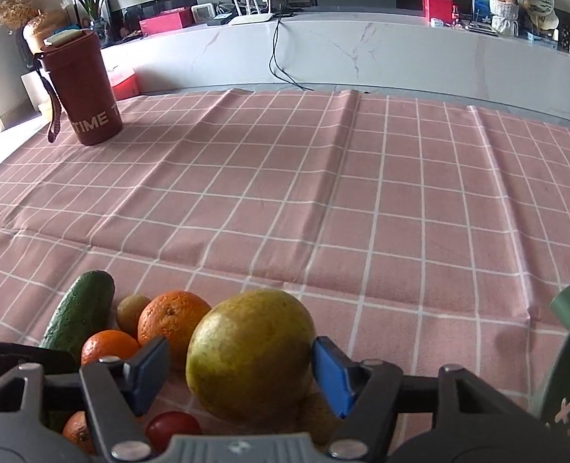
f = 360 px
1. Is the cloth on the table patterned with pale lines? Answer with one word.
Yes
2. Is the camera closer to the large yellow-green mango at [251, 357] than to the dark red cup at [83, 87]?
Yep
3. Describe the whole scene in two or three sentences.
A black gripper is reaching into a group of produce at the near edge of a table covered with a pinkish checked cloth. The produce includes a big yellow-green fruit, some orange ones, something small and red, and a long dark green one. A dark red tumbler stands at the far left, and a pale ledge with assorted items runs along the back.
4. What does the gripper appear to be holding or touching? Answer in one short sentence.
The gripper's jaws are around a large, round yellow-green fruit, and seem to be touching or about to grasp it.
